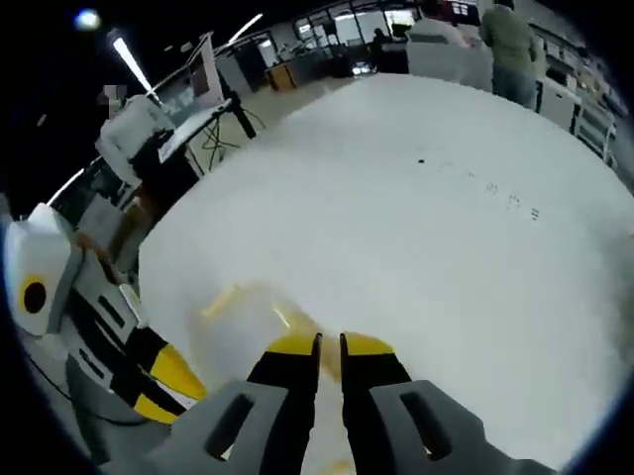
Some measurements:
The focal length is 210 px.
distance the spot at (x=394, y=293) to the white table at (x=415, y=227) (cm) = 9
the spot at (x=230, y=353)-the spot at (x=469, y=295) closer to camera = spot at (x=469, y=295)
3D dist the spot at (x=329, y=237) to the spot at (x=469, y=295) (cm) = 19
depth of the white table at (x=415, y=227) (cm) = 25
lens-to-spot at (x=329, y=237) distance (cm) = 28
